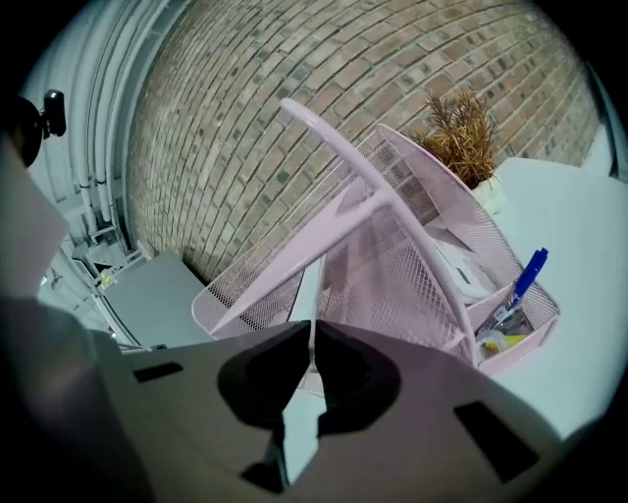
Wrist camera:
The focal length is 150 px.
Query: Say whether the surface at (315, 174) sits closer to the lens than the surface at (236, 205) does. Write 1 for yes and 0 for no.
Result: 1
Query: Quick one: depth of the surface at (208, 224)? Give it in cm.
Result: 61.7 centimeters.
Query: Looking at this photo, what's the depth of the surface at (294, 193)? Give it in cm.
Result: 45.3 centimeters.
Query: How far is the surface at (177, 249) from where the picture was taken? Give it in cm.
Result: 80.6 centimeters.
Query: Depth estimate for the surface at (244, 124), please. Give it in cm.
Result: 37.7 centimeters.
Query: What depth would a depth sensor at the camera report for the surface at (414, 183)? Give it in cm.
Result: 34.0 centimeters.
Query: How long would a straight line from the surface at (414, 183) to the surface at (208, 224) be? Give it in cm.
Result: 82.7 centimeters.
